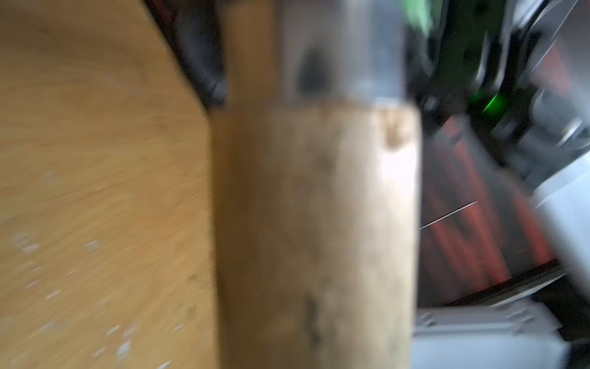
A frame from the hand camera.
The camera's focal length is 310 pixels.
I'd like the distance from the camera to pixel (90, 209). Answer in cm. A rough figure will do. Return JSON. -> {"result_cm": 29}
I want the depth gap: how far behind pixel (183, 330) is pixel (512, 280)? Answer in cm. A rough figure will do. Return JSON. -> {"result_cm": 29}
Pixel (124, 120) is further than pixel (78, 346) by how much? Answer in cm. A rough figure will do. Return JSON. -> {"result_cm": 15}
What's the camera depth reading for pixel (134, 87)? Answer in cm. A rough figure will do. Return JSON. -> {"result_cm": 43}
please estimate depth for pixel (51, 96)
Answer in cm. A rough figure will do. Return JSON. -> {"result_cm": 31}
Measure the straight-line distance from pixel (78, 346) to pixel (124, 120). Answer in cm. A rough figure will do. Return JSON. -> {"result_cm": 24}
